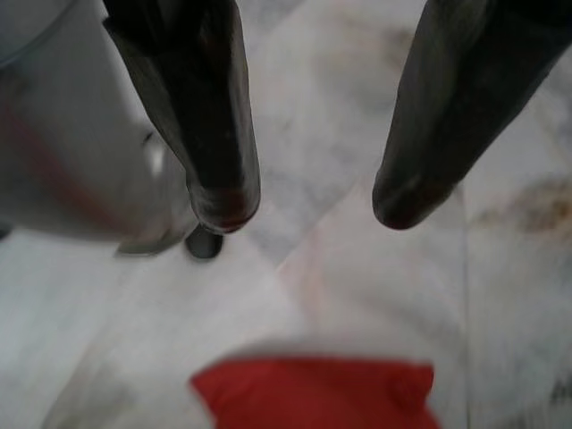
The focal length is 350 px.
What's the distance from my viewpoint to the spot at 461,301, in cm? Estimated at 67 centimeters.
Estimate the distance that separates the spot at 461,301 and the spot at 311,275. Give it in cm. My estimate is 30 centimeters.
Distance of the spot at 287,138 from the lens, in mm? Estimated at 644 millimeters.
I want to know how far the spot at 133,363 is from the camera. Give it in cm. 54 centimeters.
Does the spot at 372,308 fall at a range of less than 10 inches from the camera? no
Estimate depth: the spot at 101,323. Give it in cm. That's 54 centimeters.
